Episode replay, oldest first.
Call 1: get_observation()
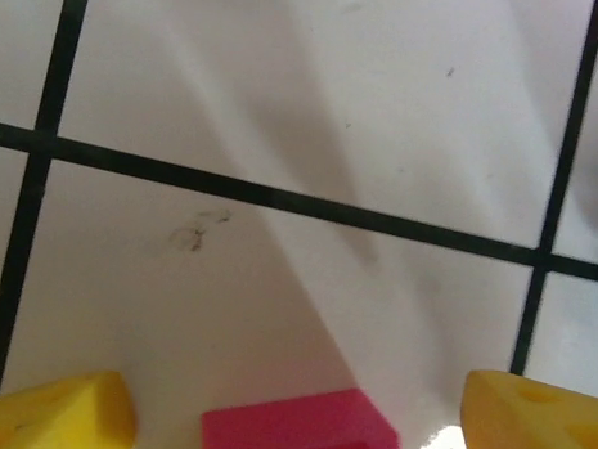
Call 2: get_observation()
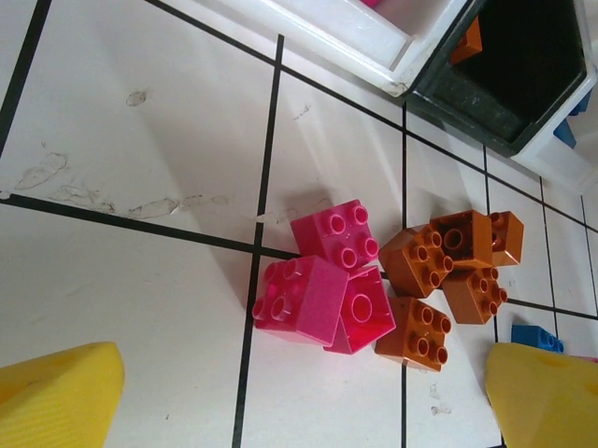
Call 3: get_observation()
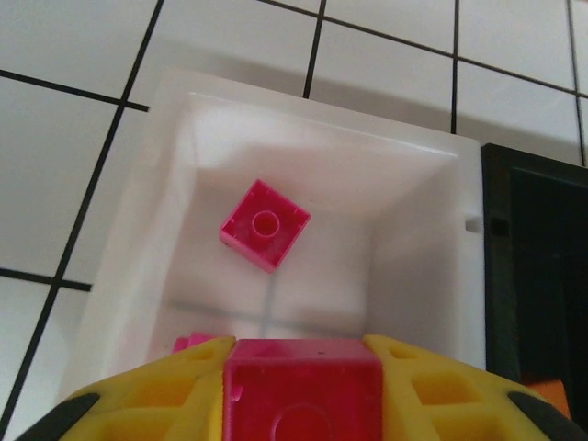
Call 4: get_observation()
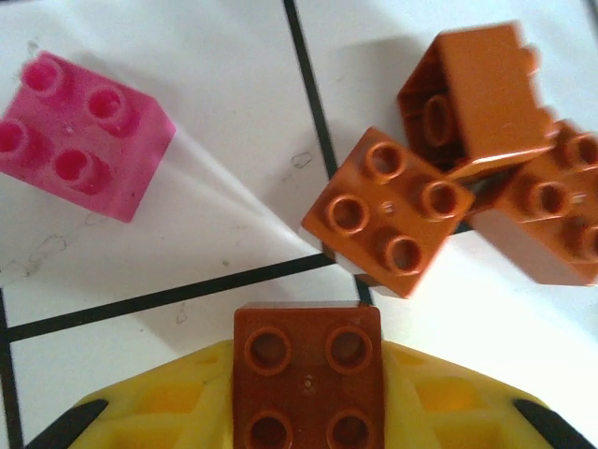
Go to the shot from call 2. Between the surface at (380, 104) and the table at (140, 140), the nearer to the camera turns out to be the table at (140, 140).
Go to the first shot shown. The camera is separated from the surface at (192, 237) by 9cm.
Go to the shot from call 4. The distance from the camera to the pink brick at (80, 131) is 9cm.
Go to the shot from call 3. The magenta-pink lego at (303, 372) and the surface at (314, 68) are 20cm apart.
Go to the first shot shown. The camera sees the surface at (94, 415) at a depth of 8cm.
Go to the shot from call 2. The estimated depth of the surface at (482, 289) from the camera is 22cm.
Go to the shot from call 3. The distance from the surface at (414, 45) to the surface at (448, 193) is 17cm.
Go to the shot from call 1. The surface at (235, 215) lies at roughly 9cm from the camera.
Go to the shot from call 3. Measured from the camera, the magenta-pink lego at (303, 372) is 7cm away.
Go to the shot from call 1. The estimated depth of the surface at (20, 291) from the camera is 9cm.
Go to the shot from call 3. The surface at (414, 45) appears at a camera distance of 25cm.
